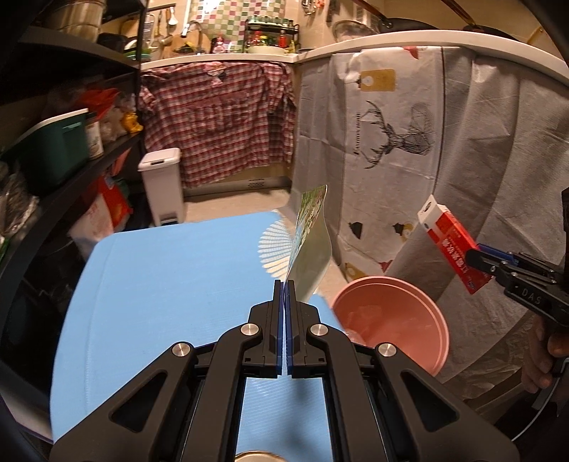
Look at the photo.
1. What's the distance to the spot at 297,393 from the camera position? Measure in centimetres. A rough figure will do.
21
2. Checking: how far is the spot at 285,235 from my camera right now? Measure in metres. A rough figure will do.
0.47
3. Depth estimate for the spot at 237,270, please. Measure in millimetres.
375
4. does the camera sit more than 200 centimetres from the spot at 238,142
no
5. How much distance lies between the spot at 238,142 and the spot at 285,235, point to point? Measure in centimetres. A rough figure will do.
82
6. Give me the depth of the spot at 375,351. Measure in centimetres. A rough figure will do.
6
